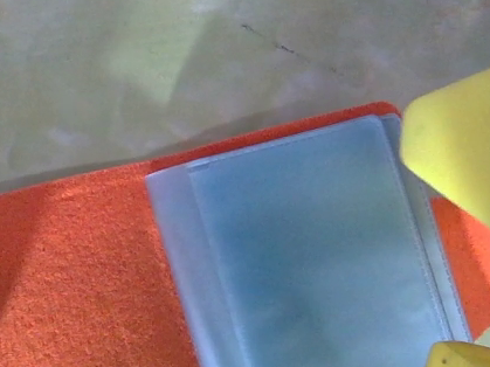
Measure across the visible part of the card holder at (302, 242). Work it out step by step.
Actual size ≈ 6.9 cm
Opposite edges: (198, 352), (450, 278)
Size in the image = √((450 - 198)² + (352 - 278)²) = 263 px
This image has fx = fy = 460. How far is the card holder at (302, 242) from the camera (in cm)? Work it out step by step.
Depth = focal length × actual size / size in the image = 460 × 6.9 / 263 = 12.1 cm
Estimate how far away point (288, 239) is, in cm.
11.2
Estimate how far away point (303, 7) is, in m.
0.144
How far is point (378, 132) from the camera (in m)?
0.120
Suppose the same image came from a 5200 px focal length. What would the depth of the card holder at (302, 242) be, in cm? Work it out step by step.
Depth = focal length × actual size / size in the image = 5200 × 6.9 / 263 = 136.4 cm
